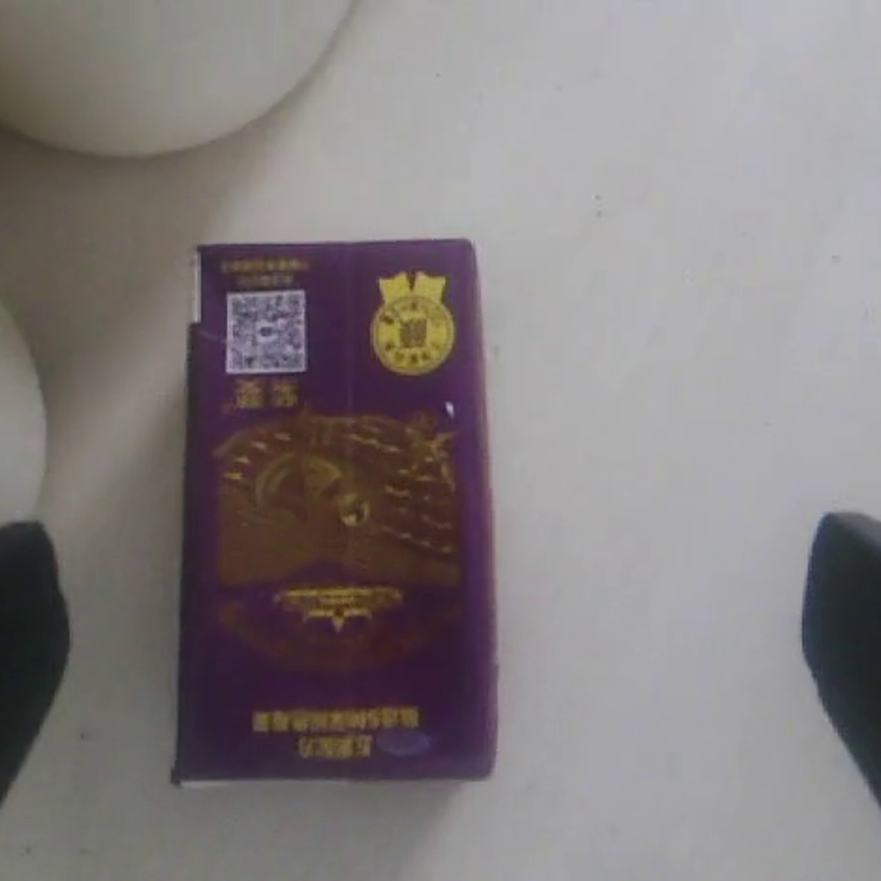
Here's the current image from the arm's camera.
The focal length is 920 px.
- the purple carton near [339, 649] from gripper fingertips (cm): 2.6
